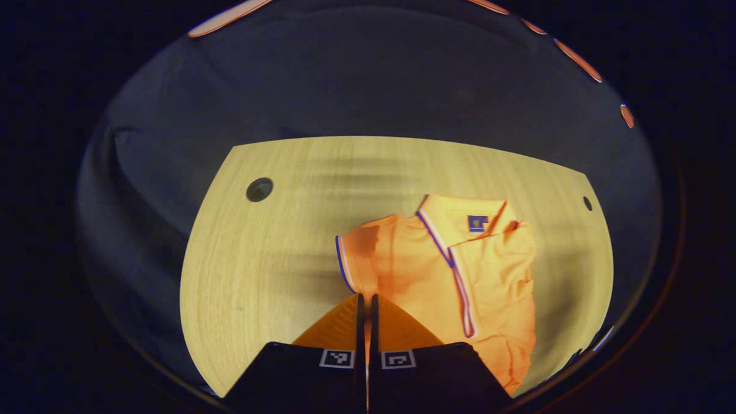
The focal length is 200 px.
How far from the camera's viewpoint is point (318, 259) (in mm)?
260

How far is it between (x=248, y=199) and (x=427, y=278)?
1.120ft

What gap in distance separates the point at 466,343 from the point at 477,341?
21.4cm

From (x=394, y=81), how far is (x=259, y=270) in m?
0.40

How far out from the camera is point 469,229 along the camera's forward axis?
266 mm

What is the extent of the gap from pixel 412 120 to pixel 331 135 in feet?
0.57

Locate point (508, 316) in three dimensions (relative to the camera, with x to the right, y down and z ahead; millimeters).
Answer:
(211, 182, 188)

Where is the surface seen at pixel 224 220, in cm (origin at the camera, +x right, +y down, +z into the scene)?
(-27.3, 2.5, 29.7)

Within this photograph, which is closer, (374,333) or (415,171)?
(374,333)

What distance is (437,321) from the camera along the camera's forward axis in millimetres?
203

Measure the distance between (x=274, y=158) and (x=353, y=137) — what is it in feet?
0.58

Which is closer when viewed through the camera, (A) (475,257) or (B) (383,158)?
(A) (475,257)

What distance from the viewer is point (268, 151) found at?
15.22 inches

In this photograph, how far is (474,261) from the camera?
240mm

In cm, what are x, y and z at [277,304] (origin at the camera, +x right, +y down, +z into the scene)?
(-13.1, 15.7, 22.3)

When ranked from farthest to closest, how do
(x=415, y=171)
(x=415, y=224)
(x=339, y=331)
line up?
(x=415, y=171), (x=415, y=224), (x=339, y=331)

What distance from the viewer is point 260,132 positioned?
1.200 feet

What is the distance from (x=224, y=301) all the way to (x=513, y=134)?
0.68 metres

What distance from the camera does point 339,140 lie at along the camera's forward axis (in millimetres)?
387

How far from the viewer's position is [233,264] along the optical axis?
9.97 inches

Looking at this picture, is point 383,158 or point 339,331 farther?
point 383,158

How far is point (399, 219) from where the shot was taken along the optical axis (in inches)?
11.12

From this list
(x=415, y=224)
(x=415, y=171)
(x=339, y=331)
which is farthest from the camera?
(x=415, y=171)
